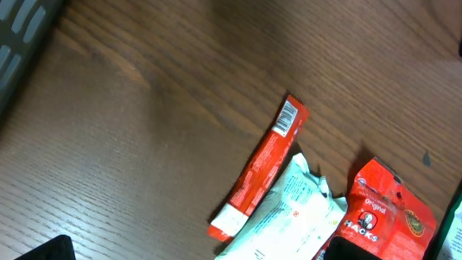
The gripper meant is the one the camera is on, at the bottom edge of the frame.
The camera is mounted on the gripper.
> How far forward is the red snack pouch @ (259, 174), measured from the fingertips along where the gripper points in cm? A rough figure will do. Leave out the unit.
16
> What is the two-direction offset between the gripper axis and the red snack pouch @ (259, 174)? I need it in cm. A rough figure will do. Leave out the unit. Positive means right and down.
+6, +6
